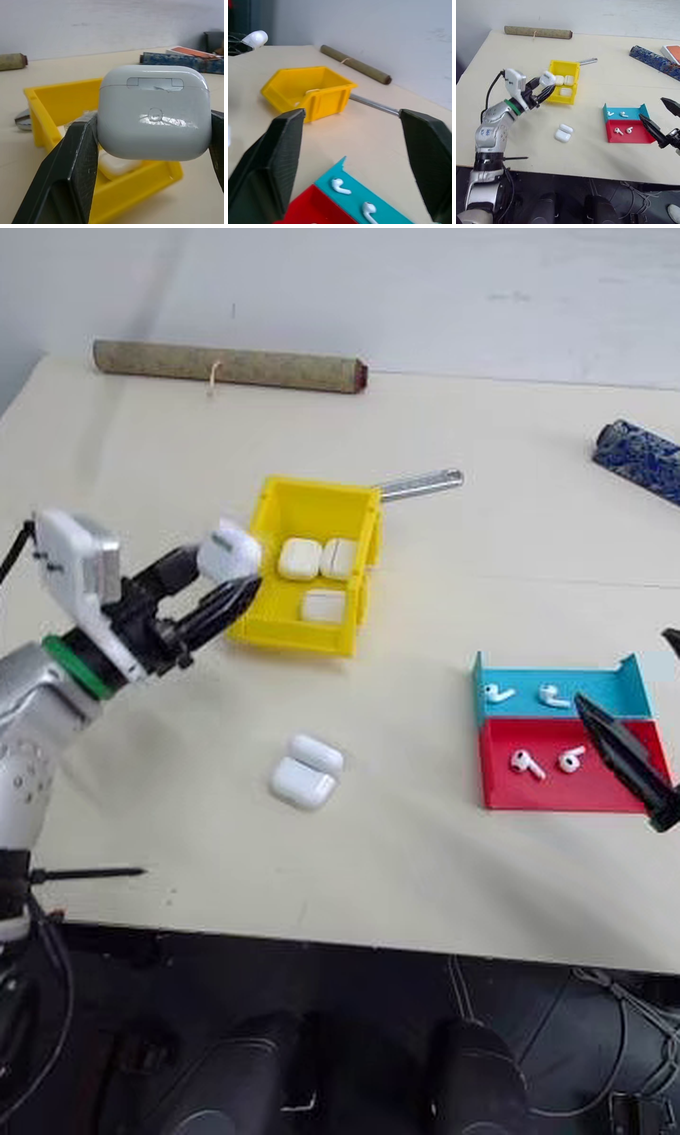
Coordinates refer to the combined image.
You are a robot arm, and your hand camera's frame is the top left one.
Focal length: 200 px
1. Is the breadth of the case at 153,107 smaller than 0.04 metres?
No
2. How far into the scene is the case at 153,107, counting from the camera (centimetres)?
9.1 centimetres or so.
